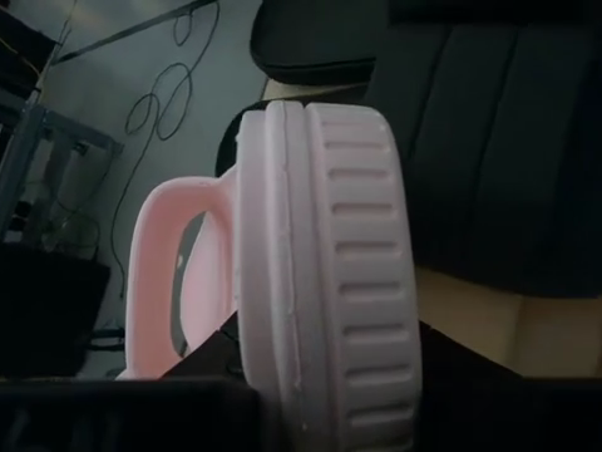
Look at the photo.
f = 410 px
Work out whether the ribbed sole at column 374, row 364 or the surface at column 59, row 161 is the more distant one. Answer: the surface at column 59, row 161
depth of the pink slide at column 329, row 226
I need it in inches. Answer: about 2.7 inches
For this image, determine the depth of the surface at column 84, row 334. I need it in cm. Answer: about 204.9 centimetres
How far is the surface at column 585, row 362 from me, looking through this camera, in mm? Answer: about 190 millimetres
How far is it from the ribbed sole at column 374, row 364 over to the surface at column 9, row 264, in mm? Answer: about 2318 millimetres
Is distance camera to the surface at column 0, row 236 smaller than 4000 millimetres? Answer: yes
